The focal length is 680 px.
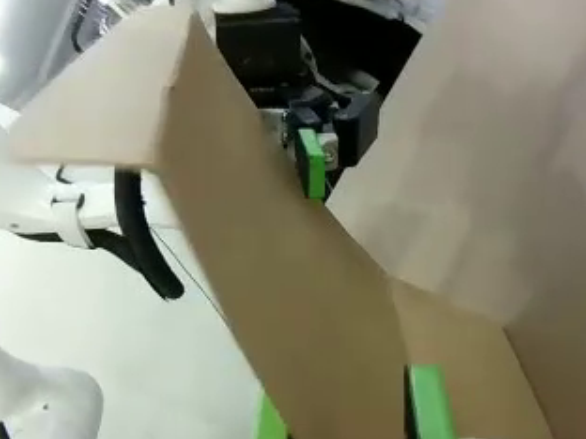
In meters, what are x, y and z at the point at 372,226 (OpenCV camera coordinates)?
(0.081, 0.007, 0.695)

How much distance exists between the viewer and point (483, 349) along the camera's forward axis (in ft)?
1.176

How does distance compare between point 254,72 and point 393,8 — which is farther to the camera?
point 393,8

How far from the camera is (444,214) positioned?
54.6 centimetres

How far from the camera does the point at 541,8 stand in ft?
1.705

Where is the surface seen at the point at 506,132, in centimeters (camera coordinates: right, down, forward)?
(16.2, -6.7, 50.2)

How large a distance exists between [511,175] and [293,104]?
0.179m

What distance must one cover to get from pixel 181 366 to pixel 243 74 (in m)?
1.610

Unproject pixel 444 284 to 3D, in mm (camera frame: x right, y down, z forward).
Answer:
(112, 48, 498)

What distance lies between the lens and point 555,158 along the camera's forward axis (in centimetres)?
41.8

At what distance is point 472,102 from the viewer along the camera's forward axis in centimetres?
58.4

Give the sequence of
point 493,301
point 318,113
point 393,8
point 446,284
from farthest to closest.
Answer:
point 393,8, point 446,284, point 493,301, point 318,113

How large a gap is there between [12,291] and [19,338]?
0.131 metres

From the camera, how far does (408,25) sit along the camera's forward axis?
184.1 cm

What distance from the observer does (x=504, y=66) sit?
0.552 metres

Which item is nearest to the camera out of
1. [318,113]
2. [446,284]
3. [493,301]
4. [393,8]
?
[318,113]

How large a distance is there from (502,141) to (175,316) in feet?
5.081

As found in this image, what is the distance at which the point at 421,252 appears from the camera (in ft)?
1.832

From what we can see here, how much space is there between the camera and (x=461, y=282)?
47.4 cm

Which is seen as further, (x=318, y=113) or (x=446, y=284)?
(x=446, y=284)

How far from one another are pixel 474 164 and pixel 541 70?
0.304 ft

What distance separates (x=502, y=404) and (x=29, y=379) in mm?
701

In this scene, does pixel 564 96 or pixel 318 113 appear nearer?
pixel 318 113
